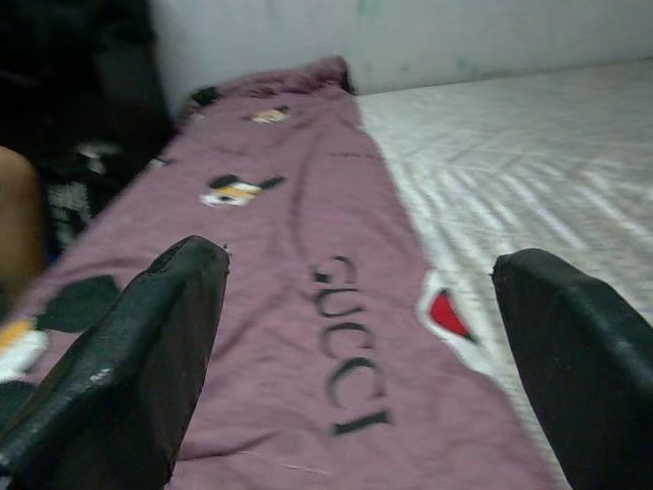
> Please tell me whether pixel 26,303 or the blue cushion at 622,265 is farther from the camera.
not visible
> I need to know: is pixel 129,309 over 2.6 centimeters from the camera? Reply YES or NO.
YES
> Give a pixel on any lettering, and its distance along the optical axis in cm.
346,356, 31 centimeters
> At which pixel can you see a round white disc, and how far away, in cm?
not in frame
